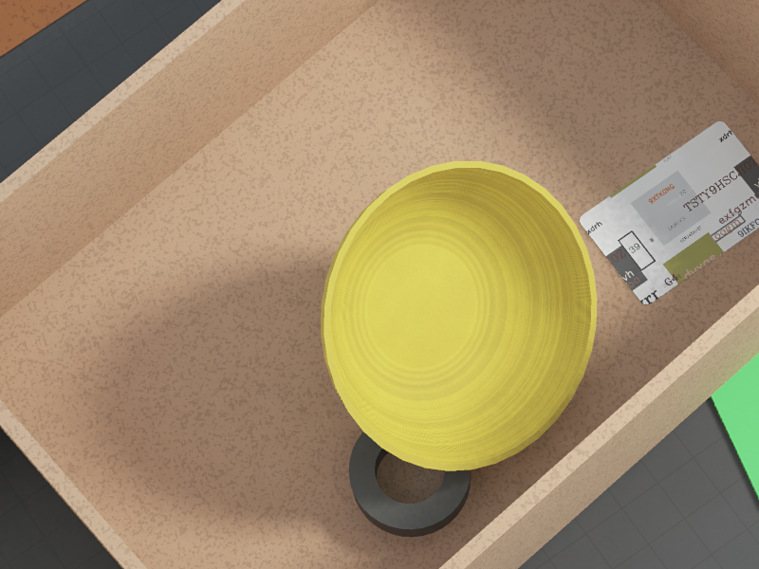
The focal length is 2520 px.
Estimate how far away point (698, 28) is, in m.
1.207
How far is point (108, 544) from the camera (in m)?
1.050
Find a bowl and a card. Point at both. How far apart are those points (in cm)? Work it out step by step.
Bowl: at (459, 315), depth ~ 116.9 cm
Card: at (678, 213), depth ~ 120.0 cm
Offset across the image ~ 11.6 cm
Depth offset = 120.0 - 116.9 = 3.1 cm
Distance = sqrt(offset across the image**2 + depth offset**2) = sqrt(11.6**2 + 3.1**2) = 12.0 cm
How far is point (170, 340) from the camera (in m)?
1.195
